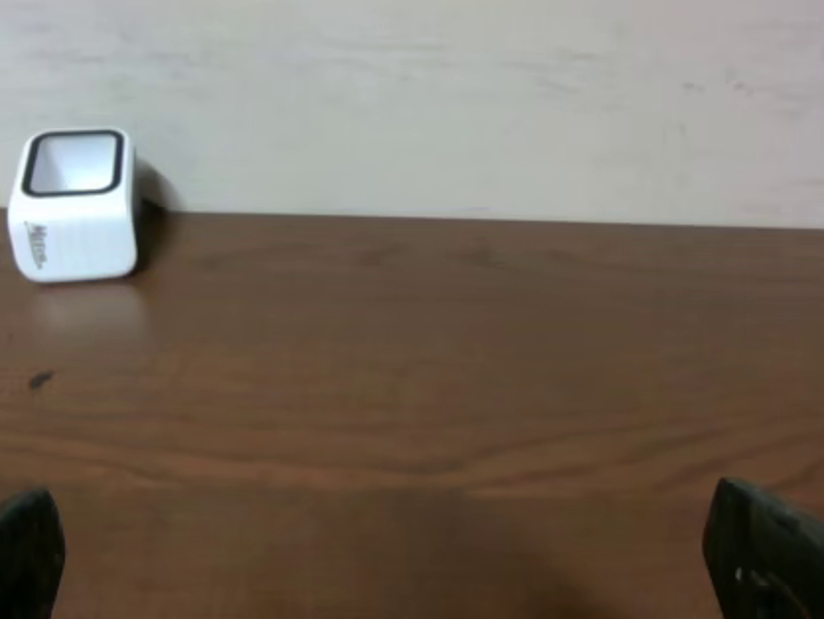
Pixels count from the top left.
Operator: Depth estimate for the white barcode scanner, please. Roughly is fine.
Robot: 0.47 m
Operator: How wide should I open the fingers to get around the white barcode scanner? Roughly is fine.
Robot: 0.09 m
